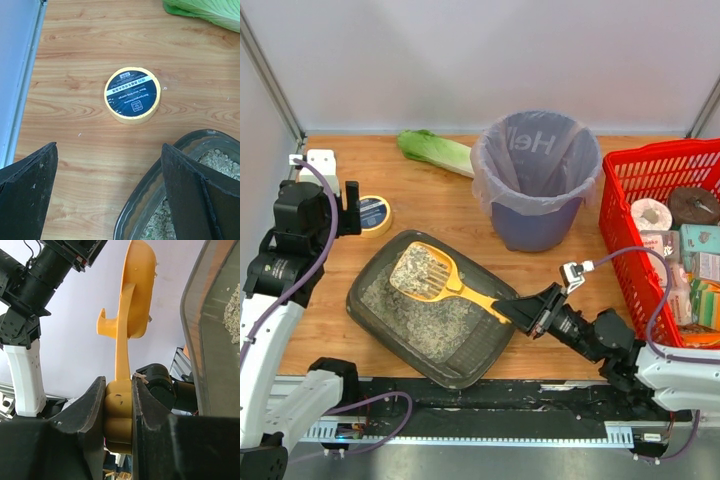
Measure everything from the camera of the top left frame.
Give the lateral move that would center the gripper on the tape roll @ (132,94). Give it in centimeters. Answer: right by 4.2
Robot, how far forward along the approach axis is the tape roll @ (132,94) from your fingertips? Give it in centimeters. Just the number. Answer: 21.5
